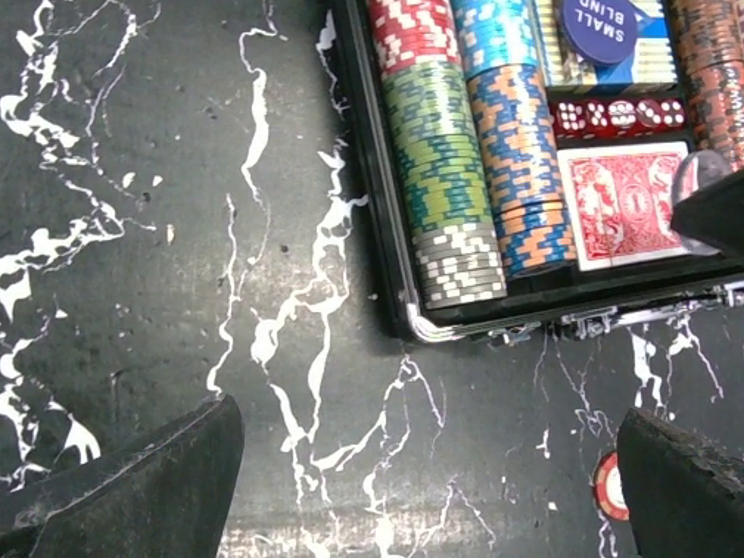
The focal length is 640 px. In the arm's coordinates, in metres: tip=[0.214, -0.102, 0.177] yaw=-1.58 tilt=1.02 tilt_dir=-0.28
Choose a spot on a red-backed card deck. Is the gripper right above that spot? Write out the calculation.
Red-backed card deck: at (618, 177)
Going straight down, the gripper lands at: (290, 409)
Offset right in the picture ~ 0.168 m
Offset up in the picture ~ 0.127 m
Picture right, in the arm's axes = (cos(yaw), sin(yaw)) = (cos(-1.58), sin(-1.58)) = (-0.009, -1.000)
Picture up, in the arm's axes = (-sin(yaw), cos(yaw)) = (1.000, -0.009)
Move = offset right * picture right + offset up * picture up = 0.168 * (-0.009, -1.000) + 0.127 * (1.000, -0.009) = (0.125, -0.169) m
Goal = tip + move = (0.214, -0.102) + (0.125, -0.169) = (0.339, -0.271) m
Distance to move = sqrt(0.125**2 + (-0.169)**2) = 0.210 m
Lined up (within 0.02 m)? 0.210 >= 0.02, so no
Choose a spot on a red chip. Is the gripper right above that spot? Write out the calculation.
Red chip: at (604, 493)
Going straight down, the gripper lands at: (290, 409)
Offset right in the picture ~ 0.179 m
Offset up in the picture ~ -0.048 m
Picture right, in the arm's axes = (cos(yaw), sin(yaw)) = (cos(-1.58), sin(-1.58)) = (-0.009, -1.000)
Picture up, in the arm's axes = (-sin(yaw), cos(yaw)) = (1.000, -0.009)
Move = offset right * picture right + offset up * picture up = 0.179 * (-0.009, -1.000) + (-0.048) * (1.000, -0.009) = (-0.050, -0.179) m
Goal = tip + move = (0.214, -0.102) + (-0.050, -0.179) = (0.164, -0.281) m
Distance to move = sqrt((-0.050)**2 + (-0.179)**2) = 0.186 m
Lined up (within 0.02 m)? 0.186 >= 0.02, so no
